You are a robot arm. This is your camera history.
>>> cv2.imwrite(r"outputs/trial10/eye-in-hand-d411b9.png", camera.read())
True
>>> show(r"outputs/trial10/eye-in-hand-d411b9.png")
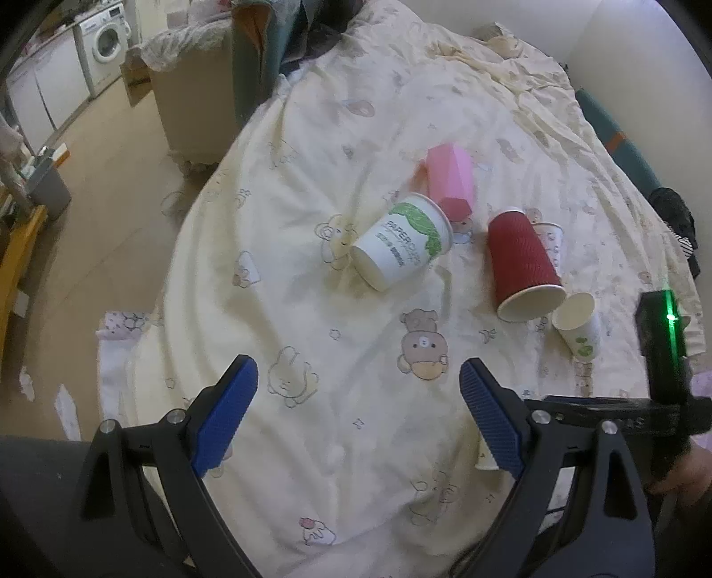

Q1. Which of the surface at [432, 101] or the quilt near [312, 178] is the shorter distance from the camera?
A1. the quilt near [312, 178]

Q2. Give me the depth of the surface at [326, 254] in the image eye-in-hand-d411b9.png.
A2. approximately 10.1 in

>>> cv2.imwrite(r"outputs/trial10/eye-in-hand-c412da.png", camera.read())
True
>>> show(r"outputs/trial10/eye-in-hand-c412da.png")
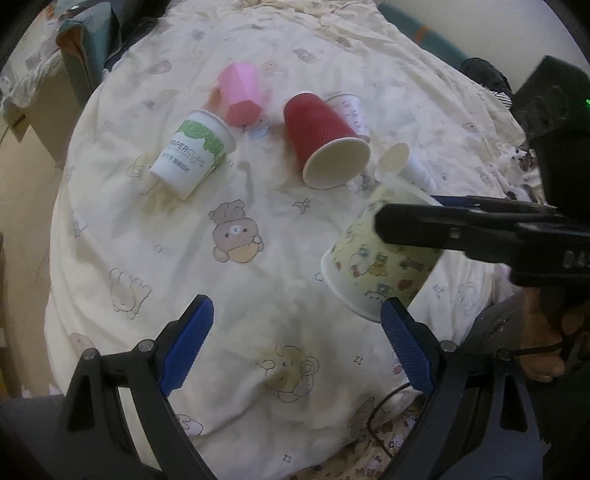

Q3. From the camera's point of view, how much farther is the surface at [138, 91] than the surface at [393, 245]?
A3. approximately 4.6 in

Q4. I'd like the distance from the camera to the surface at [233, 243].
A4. approximately 8.7 in

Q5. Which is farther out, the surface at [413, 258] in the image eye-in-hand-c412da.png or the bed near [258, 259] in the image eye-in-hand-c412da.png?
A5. the bed near [258, 259] in the image eye-in-hand-c412da.png

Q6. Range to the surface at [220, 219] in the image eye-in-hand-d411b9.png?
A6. approximately 9.0 in

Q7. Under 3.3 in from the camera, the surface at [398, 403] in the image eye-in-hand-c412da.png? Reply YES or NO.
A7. NO

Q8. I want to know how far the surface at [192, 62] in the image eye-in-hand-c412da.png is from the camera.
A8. approximately 11.7 in

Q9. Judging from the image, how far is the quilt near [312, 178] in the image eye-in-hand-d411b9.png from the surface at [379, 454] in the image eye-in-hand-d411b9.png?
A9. approximately 10.5 in

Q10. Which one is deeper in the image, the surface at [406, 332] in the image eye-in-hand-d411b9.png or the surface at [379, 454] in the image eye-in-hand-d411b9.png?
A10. the surface at [406, 332] in the image eye-in-hand-d411b9.png

